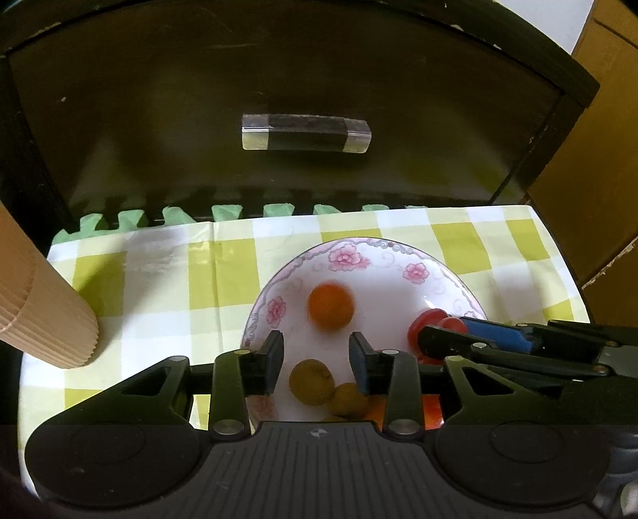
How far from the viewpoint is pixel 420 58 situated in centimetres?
15.4

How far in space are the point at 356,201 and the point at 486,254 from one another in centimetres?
14.5

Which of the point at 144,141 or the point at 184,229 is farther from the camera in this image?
the point at 184,229

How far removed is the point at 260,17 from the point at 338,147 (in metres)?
0.106

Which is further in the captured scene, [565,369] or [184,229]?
[184,229]

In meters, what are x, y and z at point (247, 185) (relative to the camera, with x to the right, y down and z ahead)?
(-0.059, -0.071, 0.237)

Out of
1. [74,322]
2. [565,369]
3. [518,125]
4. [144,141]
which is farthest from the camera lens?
[518,125]

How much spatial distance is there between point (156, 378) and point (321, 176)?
0.665ft

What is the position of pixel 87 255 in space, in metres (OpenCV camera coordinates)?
(-0.199, -0.013, 0.202)

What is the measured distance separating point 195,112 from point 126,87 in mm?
55

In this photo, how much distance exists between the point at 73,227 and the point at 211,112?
182 millimetres

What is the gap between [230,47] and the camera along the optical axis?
0.444 feet

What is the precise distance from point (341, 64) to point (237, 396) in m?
0.189

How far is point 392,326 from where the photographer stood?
215mm

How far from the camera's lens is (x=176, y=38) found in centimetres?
12.0

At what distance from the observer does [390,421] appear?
2.49 inches

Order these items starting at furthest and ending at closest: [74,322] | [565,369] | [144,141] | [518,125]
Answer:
[518,125]
[144,141]
[74,322]
[565,369]

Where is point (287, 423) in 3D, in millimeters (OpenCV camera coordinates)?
(-7, 35, 62)

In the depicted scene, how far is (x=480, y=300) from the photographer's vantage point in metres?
0.247

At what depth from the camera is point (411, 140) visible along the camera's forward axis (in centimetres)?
21.8

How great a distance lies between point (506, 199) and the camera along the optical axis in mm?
295

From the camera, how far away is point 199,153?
7.85 inches

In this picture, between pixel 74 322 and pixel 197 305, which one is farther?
pixel 197 305
